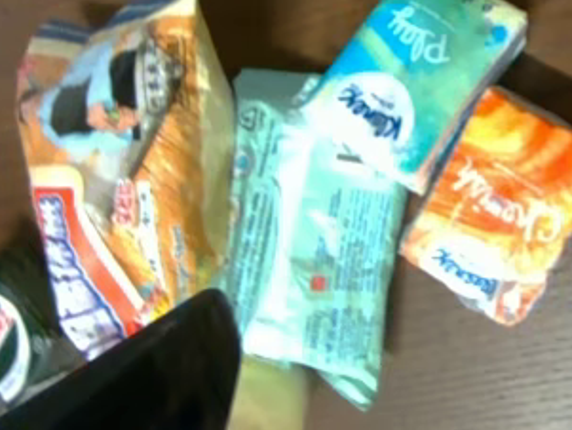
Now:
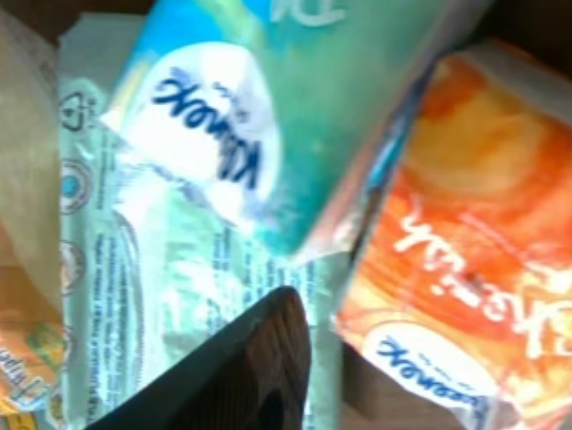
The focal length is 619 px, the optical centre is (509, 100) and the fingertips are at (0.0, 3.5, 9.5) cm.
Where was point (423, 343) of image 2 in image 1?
[462, 245]
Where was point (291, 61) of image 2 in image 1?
[422, 79]
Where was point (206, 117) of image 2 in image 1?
[363, 109]
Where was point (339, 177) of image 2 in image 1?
[439, 136]
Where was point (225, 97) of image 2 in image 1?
[375, 100]
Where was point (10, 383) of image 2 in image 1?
[178, 290]
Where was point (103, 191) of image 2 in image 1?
[264, 166]
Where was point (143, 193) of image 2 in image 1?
[293, 165]
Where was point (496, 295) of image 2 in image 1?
[510, 206]
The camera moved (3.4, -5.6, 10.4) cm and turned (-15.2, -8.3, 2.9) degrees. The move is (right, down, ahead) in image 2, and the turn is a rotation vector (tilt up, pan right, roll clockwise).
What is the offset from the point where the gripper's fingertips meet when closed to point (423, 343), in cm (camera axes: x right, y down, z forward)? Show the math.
In image 1: (462, 245)
Lens distortion: small
Without the rotation = (462, 245) rotated by (15.2, 8.3, -2.9) degrees = (555, 78)
Parallax in y = 78 - 343 = -265 px
Pixels from centre = 78 - 100 = -22 px
Depth = (focal length * move down - pixels from centre * move ahead) / parallax = (619 * (-5.6) - (-22) * 10.4) / (-265) = (-3466.4 - (-228.8)) / (-265) = -3237.6 / (-265) = 12.2 cm
Right of the camera = (x - centre x) * depth / focal length = (423 - 509) * 12.2 / 619 = -1.7 cm
Down from the camera = (y - centre y) * depth / focal length = (343 - 100) * 12.2 / 619 = 4.8 cm
Offset = (right, down, depth) - fingertips = (-1.7, 4.8, 12.2) - (0.0, 3.5, 9.5) = (-1.7, 1.3, 2.7) cm
Between the fingers? no
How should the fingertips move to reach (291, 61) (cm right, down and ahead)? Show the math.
In image 1: (422, 79)
Lens distortion: small
Without the rotation = (422, 79) rotated by (15.2, 8.3, -2.9) degrees = (506, -88)
Parallax in x = 506 - 291 = 215 px
Pixels from centre = 506 - 509 = -3 px
Depth = (focal length * move right - pixels from centre * move ahead) / parallax = (619 * 3.4 - (-3) * 10.4) / 215 = (2104.6 - (-31.2)) / 215 = 2135.8 / 215 = 9.9 cm
Right of the camera = (x - centre x) * depth / focal length = (291 - 509) * 9.9 / 619 = -3.5 cm
Down from the camera = (y - centre y) * depth / focal length = (61 - 100) * 9.9 / 619 = -0.6 cm
Offset = (right, down, depth) - fingertips = (-3.5, -0.6, 9.9) - (0.0, 3.5, 9.5) = (-3.5, -4.1, 0.4) cm
Between the fingers? no
